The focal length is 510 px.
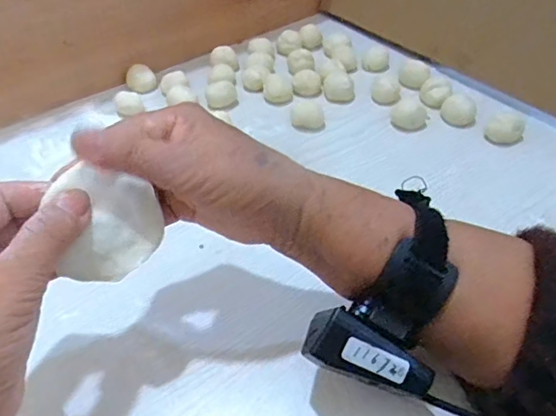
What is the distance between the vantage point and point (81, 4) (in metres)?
0.490

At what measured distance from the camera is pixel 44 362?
1.078ft

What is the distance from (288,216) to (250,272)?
11.8 cm

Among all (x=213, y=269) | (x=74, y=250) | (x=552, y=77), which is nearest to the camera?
(x=74, y=250)

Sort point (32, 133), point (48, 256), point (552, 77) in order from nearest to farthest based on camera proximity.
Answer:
point (48, 256) < point (32, 133) < point (552, 77)

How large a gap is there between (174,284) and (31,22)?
290 mm

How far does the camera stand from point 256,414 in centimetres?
31.2

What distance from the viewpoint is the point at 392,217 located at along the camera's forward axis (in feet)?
0.918

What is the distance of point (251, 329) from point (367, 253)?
11.6 cm

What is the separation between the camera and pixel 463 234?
0.956 feet

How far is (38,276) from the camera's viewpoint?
8.94 inches

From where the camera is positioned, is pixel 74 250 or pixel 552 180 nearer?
pixel 74 250

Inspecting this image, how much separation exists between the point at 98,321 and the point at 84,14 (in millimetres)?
313

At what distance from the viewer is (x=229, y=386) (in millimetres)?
324

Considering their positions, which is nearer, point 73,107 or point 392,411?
point 392,411

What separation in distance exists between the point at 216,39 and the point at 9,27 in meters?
0.216

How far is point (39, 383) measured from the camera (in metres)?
0.318

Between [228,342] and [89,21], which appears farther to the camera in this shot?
[89,21]

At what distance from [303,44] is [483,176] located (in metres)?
0.268

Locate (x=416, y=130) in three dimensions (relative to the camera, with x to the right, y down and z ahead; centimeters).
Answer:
(13.7, -7.7, 50.1)

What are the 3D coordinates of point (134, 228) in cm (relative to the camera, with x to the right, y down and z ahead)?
(-7.8, 1.1, 27.4)

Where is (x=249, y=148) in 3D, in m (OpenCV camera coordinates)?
(-0.015, -0.032, 0.271)

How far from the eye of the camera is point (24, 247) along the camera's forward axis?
0.228 meters
